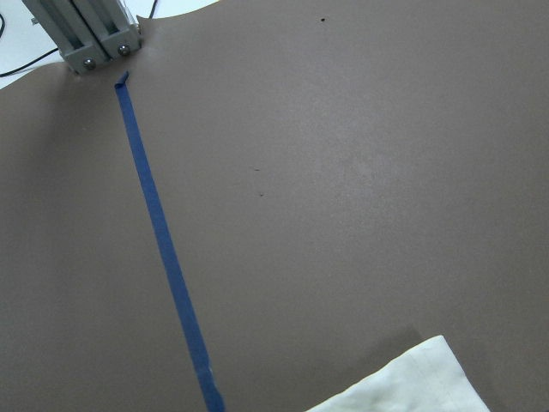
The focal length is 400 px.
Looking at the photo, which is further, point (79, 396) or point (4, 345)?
point (4, 345)

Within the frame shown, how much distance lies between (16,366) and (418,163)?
296 mm

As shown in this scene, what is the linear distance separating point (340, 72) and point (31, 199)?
0.265 m

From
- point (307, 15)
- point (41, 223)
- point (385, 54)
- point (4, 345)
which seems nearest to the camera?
point (4, 345)

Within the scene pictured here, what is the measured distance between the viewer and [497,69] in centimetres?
29.7

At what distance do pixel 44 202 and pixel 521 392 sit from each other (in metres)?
0.339

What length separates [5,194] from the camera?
31.8cm

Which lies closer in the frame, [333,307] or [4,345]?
[333,307]

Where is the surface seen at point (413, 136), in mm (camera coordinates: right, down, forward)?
(98, -49, 283)

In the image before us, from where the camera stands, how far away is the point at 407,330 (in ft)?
0.745

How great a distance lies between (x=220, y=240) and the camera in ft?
0.888

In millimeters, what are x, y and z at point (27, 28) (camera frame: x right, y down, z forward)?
(-366, -260, 582)

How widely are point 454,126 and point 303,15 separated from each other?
169 millimetres

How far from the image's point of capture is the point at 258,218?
27.4 centimetres

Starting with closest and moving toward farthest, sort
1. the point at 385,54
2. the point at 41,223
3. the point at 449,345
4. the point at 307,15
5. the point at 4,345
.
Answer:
the point at 449,345 → the point at 4,345 → the point at 41,223 → the point at 385,54 → the point at 307,15

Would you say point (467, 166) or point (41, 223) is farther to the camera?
point (41, 223)

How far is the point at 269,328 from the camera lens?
0.239 meters

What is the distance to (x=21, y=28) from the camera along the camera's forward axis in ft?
1.919

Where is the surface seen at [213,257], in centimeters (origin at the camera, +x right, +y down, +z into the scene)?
(-4.2, 3.6, 26.6)

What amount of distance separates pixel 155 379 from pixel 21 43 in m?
0.558

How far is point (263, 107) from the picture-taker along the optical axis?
0.316 metres

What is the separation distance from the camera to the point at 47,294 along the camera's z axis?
0.272 meters

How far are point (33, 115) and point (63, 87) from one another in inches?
1.47
